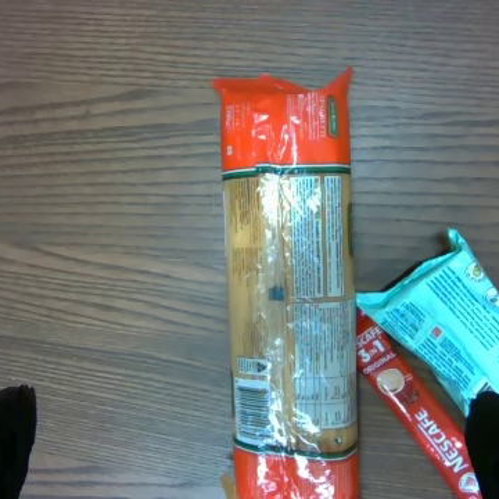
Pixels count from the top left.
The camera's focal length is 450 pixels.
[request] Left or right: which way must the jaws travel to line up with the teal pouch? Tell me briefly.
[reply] Right for the teal pouch.
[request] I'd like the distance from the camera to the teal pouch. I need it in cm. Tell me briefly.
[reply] About 27.7 cm.
